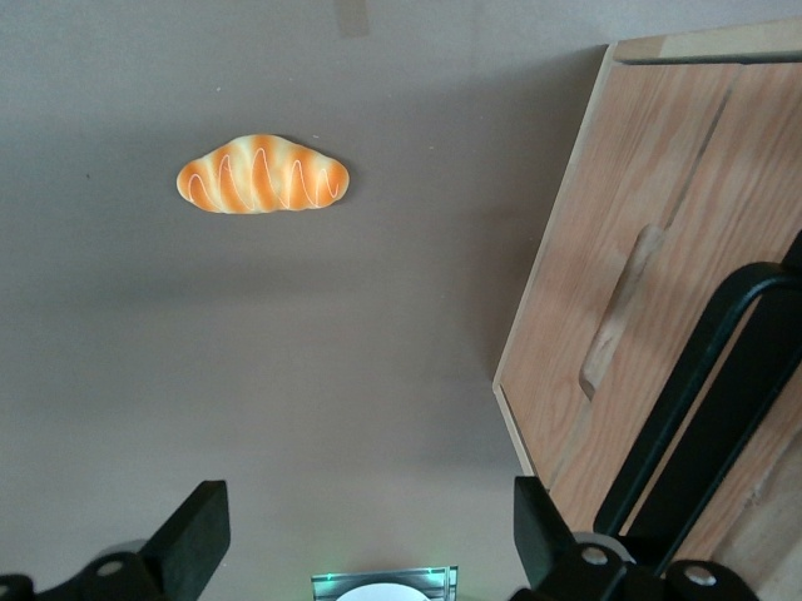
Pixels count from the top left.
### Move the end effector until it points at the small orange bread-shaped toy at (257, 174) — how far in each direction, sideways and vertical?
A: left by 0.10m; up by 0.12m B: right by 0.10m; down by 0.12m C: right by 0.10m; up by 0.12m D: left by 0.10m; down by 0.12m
A: left by 0.10m; up by 0.12m

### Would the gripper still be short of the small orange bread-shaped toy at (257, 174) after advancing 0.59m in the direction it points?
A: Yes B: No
B: No

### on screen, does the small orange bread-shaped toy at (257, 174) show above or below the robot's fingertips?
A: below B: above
B: above

